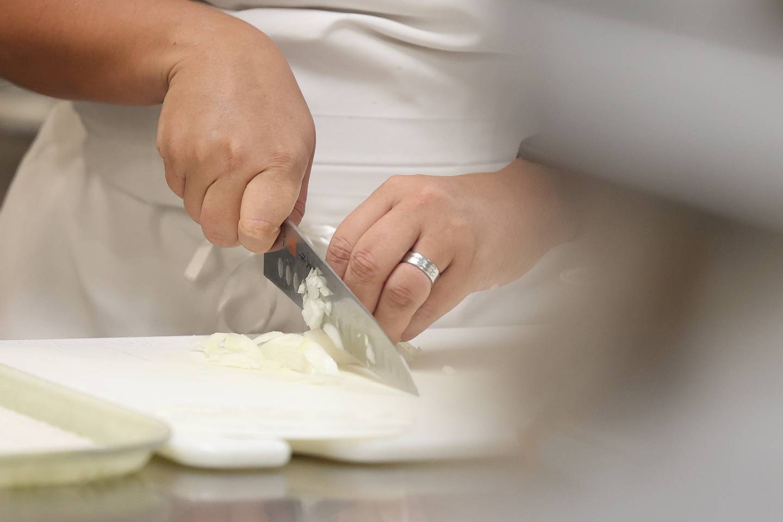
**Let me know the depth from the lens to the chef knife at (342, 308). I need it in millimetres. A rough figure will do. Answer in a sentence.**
In camera coordinates, the chef knife at (342, 308) has a depth of 933 millimetres.

